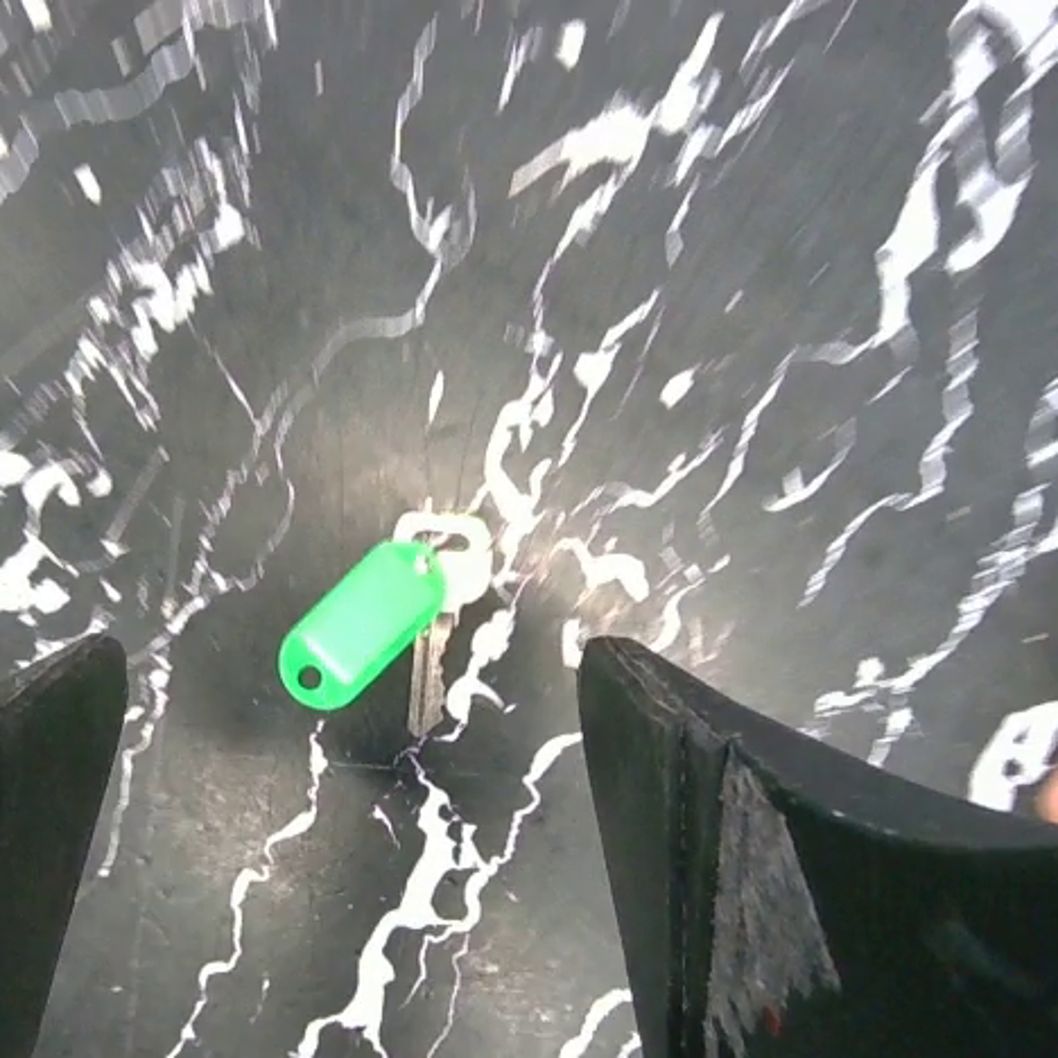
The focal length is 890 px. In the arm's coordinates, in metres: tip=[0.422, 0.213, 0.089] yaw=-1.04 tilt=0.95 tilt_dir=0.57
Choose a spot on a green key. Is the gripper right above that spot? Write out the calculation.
Green key: pixel (360, 627)
Going straight down, the gripper lands at: (370, 641)
Offset right in the image ≈ -0.002 m
Offset up in the image ≈ 0.004 m
Image right, in the arm's axes = (cos(yaw), sin(yaw)) = (cos(-1.04), sin(-1.04)) = (0.506, -0.862)
Image up, in the arm's axes = (-sin(yaw), cos(yaw)) = (0.862, 0.506)
Move = offset right × image right + offset up × image up = -0.002 × (0.506, -0.862) + 0.004 × (0.862, 0.506) = (0.002, 0.004) m
New position = tip + move = (0.422, 0.213) + (0.002, 0.004) = (0.424, 0.217) m
Length of the move = √(0.002² + 0.004²) = 0.004 m
Lined up (within 0.02 m)? 0.004 < 0.02, so yes
